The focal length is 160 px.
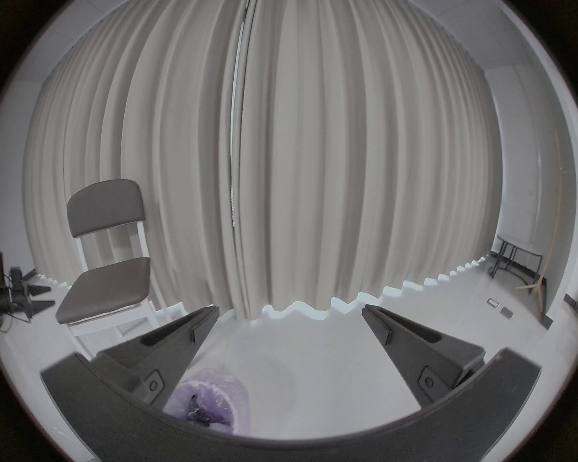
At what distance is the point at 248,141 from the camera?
570mm

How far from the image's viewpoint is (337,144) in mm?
615

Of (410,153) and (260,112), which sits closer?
(260,112)

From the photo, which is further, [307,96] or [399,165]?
[399,165]

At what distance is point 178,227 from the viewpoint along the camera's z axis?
663mm

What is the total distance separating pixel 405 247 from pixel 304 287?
712 millimetres

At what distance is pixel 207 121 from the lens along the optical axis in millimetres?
547

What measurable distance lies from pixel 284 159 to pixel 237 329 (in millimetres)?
890

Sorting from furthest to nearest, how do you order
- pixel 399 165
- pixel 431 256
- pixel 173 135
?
pixel 431 256 → pixel 399 165 → pixel 173 135

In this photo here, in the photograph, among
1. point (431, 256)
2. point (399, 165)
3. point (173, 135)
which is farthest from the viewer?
point (431, 256)

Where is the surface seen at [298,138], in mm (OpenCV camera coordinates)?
(44, -414, 635)

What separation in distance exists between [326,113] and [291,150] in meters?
0.241

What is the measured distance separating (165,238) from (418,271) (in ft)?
5.425

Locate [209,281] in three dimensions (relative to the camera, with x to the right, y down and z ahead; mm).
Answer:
(-398, 252, 718)

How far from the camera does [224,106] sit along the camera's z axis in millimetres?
505

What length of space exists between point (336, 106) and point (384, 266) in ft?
2.972

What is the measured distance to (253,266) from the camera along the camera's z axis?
715 mm

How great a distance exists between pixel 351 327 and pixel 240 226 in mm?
785

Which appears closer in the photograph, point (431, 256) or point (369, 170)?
point (369, 170)

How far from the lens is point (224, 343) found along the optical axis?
2.110ft

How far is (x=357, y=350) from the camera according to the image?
598 mm

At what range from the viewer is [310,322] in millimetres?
805

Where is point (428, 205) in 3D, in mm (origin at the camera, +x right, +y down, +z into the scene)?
(934, -169, 816)
